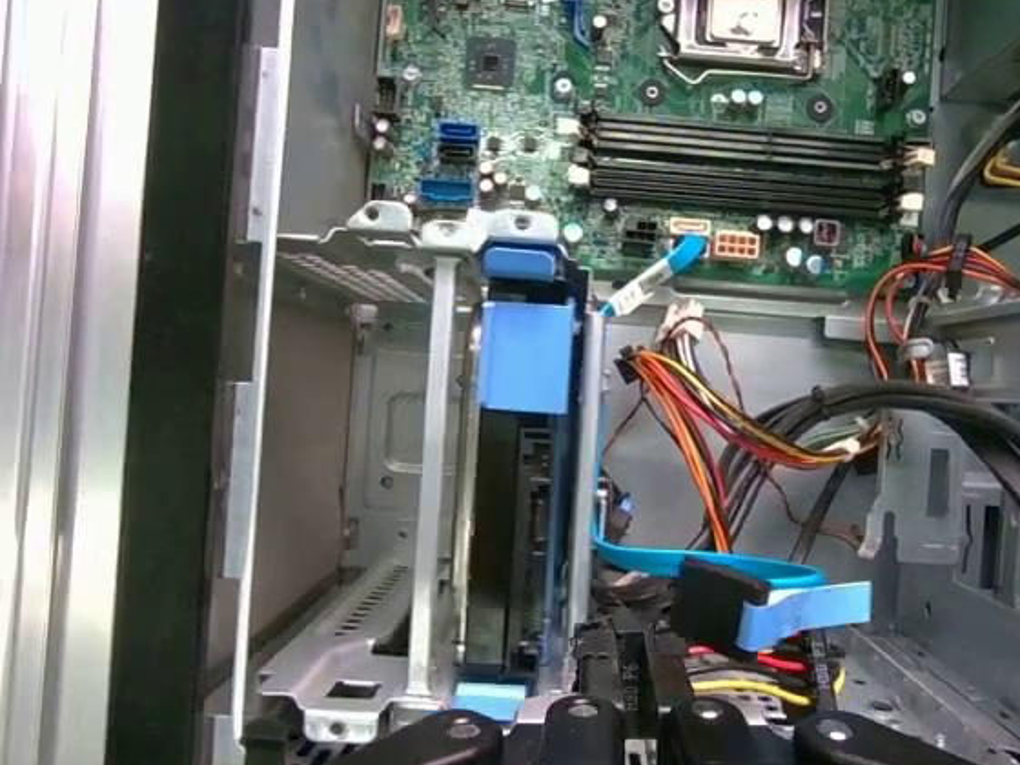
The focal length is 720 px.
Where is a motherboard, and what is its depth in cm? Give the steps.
Position in the image: (652, 91)
Edges: (379, 93), (927, 115)
Span in pixels = √((927 - 379)² + (115 - 93)²) = 548 px
Physical span ≈ 24.7 cm
Distance = focal length × physical span / span in pixels = 720 × 24.7 / 548 = 32.5 cm
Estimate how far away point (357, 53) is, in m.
0.298
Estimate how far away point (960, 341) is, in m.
0.291
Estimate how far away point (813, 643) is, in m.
0.175
